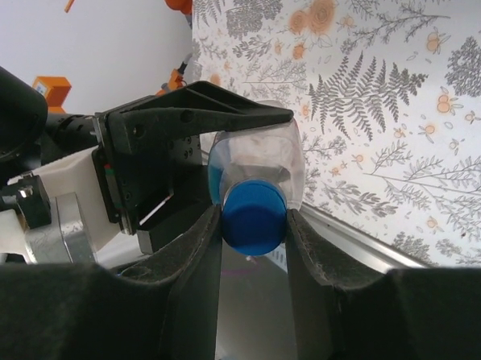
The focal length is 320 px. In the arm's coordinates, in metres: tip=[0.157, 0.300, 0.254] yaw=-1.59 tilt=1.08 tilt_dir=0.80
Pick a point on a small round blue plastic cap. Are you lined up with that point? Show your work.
Small round blue plastic cap: at (253, 213)
Going straight down, the gripper lands at: (255, 213)
Offset right in the image ≈ 0.009 m
Offset up in the image ≈ 0.004 m
Image right, in the arm's axes = (cos(yaw), sin(yaw)) = (cos(-1.59), sin(-1.59)) = (-0.019, -1.000)
Image up, in the arm's axes = (-sin(yaw), cos(yaw)) = (1.000, -0.019)
Move = offset right * image right + offset up * image up = 0.009 * (-0.019, -1.000) + 0.004 * (1.000, -0.019) = (0.004, -0.009) m
Target = tip + move = (0.157, 0.300) + (0.004, -0.009) = (0.161, 0.291) m
Length of the move = sqrt(0.004^2 + (-0.009)^2) = 0.010 m
Lined up (within 0.02 m)? 0.010 < 0.02, so yes
